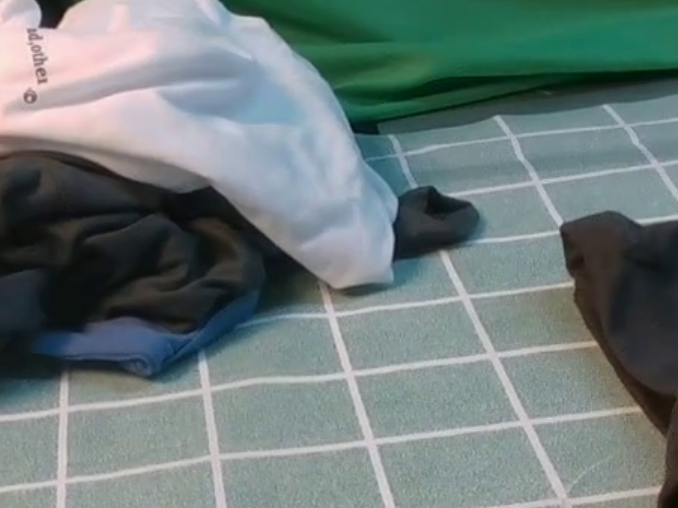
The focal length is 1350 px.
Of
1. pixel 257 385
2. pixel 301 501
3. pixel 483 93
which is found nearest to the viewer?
pixel 301 501

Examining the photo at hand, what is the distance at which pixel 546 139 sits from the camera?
0.602 metres

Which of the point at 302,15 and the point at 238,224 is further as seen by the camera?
the point at 302,15

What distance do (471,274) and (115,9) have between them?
16.4 cm

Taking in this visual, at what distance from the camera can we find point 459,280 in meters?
0.502

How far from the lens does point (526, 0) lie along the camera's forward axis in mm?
662

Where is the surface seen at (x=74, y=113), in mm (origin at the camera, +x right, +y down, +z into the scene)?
(-88, -47, 452)

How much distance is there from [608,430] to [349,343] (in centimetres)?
9.5

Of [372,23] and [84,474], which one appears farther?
[372,23]

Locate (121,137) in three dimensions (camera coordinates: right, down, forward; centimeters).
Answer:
(-7.2, -3.9, 45.1)

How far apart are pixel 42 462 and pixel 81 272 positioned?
0.235 ft

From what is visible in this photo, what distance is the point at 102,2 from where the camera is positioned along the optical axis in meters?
0.518

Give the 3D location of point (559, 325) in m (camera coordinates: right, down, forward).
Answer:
(0.074, 0.025, 0.469)

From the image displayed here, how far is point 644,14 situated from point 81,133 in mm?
320

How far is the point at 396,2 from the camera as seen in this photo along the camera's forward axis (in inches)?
25.47

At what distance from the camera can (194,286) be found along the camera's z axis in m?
0.459

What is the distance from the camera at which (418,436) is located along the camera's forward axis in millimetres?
416

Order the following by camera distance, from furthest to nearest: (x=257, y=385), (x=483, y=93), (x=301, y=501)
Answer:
1. (x=483, y=93)
2. (x=257, y=385)
3. (x=301, y=501)

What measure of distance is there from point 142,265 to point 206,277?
0.022 m

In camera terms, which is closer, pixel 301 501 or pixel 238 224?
pixel 301 501

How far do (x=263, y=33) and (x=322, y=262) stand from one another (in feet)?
0.366

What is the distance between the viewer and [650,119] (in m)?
0.611

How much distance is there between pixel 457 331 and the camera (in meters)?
0.470
